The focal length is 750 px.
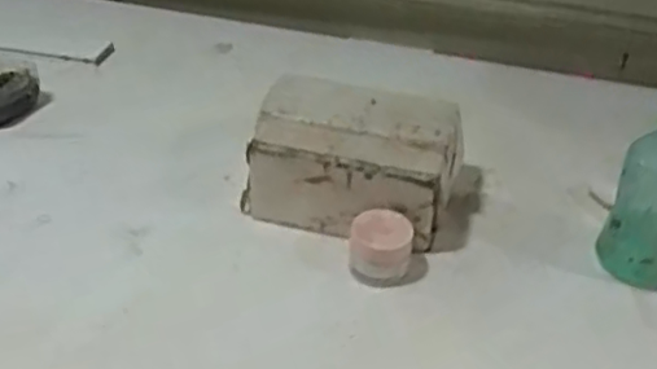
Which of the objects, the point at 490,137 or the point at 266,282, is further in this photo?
the point at 490,137

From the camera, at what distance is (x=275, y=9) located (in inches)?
49.12

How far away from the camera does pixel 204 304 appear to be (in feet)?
2.35

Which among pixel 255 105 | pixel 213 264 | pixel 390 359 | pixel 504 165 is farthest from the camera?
pixel 504 165

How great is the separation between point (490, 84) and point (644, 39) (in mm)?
245

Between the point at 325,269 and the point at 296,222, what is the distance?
0.10 metres

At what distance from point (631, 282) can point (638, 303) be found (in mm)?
28

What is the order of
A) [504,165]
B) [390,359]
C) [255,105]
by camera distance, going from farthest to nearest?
1. [504,165]
2. [255,105]
3. [390,359]

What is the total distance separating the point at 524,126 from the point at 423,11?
251mm

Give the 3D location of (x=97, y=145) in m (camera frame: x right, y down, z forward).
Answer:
(-0.288, -0.049, 0.945)

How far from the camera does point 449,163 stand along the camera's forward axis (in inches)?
31.53

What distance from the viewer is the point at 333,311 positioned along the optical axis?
70.8 centimetres

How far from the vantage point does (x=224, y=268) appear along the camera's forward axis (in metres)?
0.76

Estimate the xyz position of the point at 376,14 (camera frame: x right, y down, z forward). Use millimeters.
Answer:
(80, -284, 1246)

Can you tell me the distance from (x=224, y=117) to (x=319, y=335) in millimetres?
330

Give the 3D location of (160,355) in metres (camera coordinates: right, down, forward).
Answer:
(-0.152, 0.155, 0.687)

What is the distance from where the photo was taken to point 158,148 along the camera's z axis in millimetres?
917

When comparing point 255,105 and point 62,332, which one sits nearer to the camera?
point 62,332

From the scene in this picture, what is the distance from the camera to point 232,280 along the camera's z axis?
2.418 feet

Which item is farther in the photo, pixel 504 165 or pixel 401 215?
pixel 504 165

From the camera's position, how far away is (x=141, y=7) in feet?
4.24

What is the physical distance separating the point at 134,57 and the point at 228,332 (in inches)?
22.53

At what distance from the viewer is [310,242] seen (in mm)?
784
